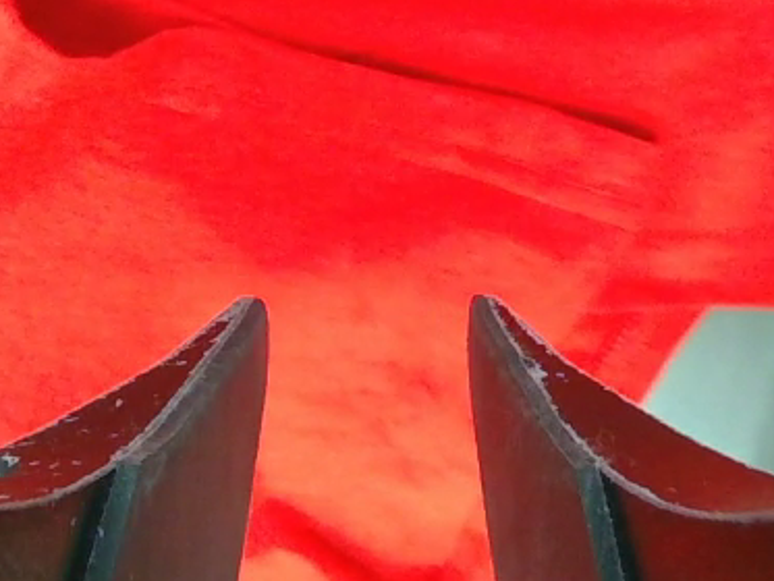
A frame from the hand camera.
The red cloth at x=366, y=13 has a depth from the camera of nineteen centimetres.
